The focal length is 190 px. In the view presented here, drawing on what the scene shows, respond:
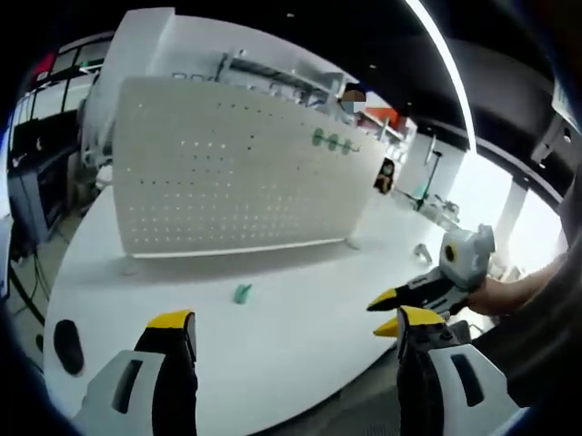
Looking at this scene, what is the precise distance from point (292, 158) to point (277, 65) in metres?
2.862

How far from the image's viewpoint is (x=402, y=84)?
2519mm

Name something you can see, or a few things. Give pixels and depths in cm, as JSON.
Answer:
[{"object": "upright mounting plate", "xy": [227, 173], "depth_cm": 35.7}, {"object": "small green hook assembly", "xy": [241, 292], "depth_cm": 35.2}]

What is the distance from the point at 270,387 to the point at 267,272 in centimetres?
26.9

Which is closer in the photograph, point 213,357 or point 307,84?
point 213,357

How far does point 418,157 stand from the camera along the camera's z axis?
14.058 feet

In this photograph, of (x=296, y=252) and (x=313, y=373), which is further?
(x=296, y=252)

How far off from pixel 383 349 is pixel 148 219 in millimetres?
552

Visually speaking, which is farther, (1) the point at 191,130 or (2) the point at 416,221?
(2) the point at 416,221

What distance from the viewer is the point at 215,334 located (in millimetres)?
265

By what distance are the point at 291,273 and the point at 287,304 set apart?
0.329ft

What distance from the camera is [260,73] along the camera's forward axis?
6.608ft

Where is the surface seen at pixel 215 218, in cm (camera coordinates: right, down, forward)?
(-17.1, -0.7, 39.4)

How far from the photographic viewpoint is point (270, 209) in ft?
1.506

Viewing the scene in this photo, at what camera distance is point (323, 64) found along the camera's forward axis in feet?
8.132

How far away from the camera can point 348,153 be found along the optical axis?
492 millimetres

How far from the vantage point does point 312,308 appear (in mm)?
381

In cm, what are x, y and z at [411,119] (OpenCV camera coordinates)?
(311.9, -272.5, 390.8)
